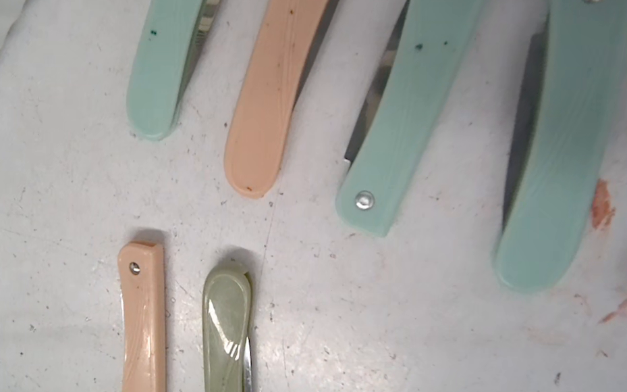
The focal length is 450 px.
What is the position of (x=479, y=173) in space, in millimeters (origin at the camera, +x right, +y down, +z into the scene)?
(55, -6, 174)

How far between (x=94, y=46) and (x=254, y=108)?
0.251 feet

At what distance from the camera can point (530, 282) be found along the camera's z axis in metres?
0.17

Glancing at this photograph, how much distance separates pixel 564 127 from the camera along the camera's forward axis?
0.523 feet

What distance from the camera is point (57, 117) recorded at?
19.3cm

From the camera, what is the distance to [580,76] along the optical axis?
15.7 cm

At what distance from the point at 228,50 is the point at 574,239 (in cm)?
13.2

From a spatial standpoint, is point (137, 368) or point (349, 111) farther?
point (137, 368)

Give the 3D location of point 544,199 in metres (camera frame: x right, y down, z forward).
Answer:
(0.071, 0.002, 0.164)

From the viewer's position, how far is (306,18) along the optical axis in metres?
0.16

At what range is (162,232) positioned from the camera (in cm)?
19.6

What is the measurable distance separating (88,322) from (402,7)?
18.9 cm

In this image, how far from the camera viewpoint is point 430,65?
0.16 metres

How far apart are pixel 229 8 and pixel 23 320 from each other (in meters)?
0.18

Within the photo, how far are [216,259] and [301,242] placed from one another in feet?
0.13

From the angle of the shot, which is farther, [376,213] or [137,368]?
[137,368]

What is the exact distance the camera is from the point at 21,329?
0.721 feet

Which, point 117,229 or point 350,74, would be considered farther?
point 117,229

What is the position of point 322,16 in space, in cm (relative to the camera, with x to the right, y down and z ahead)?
(0.1, -5.5, 16.4)

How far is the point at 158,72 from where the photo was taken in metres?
0.17

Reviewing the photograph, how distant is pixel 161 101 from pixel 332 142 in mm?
68
